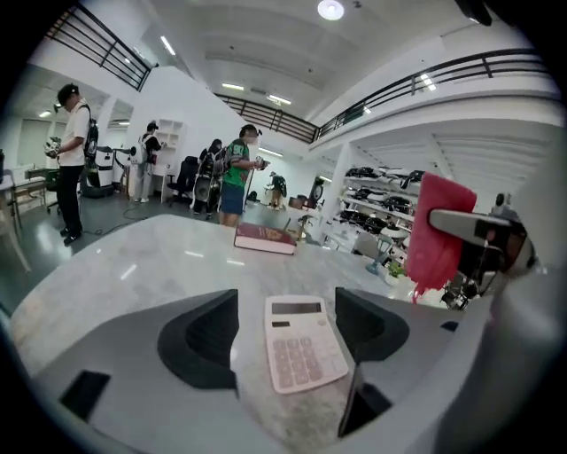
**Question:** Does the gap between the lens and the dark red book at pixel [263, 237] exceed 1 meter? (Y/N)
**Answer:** N

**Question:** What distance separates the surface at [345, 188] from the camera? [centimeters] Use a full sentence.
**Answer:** Relative to the camera, the surface at [345, 188] sits at a depth of 262 centimeters.

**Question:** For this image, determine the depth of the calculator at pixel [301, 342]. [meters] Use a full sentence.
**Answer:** In this image, the depth of the calculator at pixel [301, 342] is roughly 0.16 meters.

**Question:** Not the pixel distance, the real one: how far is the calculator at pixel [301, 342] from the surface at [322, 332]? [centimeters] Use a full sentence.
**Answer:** A straight line from the calculator at pixel [301, 342] to the surface at [322, 332] would be 5 centimeters long.

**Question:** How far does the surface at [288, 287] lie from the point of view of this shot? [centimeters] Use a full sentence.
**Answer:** The camera is separated from the surface at [288, 287] by 31 centimeters.

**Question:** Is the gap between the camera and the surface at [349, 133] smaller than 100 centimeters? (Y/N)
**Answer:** N

